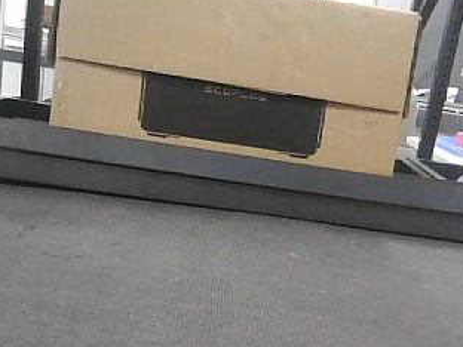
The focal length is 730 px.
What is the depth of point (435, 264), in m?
0.882
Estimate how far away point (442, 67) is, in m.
1.932
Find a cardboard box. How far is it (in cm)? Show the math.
Location: (174, 57)
Edges: (58, 38), (405, 96)
Span in pixels = sqrt((405 - 58)**2 + (96 - 38)**2) = 352 px
Actual span ~ 45.5 cm
Depth = focal length * actual span / span in pixels = 730 * 45.5 / 352 = 94.4 cm
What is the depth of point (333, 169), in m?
0.960
